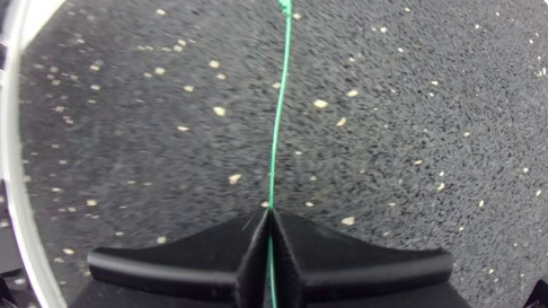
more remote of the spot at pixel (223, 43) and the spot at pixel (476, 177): The spot at pixel (223, 43).
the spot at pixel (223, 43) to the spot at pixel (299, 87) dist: 6.1 centimetres.
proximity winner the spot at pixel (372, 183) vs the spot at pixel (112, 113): The spot at pixel (372, 183).
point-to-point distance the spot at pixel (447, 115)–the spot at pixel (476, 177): 4.3 centimetres.
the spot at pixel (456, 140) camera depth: 12.5 centimetres.
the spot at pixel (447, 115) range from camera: 12.8 centimetres.
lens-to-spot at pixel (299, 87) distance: 14.4 centimetres.
